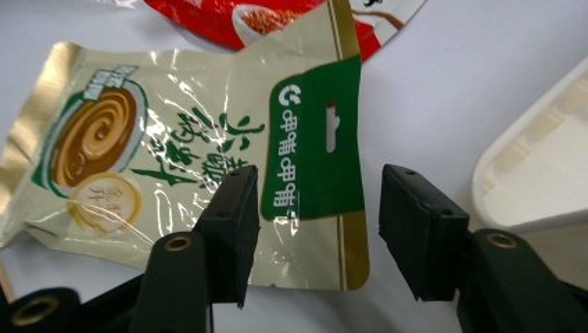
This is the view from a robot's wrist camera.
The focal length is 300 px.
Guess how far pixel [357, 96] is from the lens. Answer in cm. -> 12.5 cm.
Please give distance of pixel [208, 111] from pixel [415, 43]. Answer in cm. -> 13.0 cm.
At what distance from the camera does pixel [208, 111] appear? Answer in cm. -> 16.4 cm.
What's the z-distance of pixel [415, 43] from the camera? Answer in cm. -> 18.3 cm.
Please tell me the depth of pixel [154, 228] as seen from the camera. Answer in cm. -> 13.1 cm.
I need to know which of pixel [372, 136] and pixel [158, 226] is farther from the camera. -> Pixel [372, 136].
